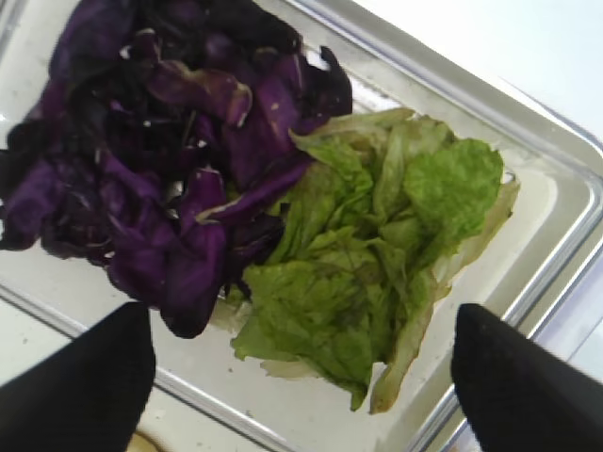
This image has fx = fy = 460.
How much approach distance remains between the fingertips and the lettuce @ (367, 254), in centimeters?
Roughly 4.8 cm.
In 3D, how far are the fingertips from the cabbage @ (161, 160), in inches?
Roughly 3.5 in.
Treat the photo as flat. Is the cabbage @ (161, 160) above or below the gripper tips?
Above.
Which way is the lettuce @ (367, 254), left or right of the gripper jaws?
Right.
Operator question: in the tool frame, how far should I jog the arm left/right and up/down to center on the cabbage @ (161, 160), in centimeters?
Left 5.1 cm / up 3.0 cm.
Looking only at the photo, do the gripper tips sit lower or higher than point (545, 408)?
Higher.
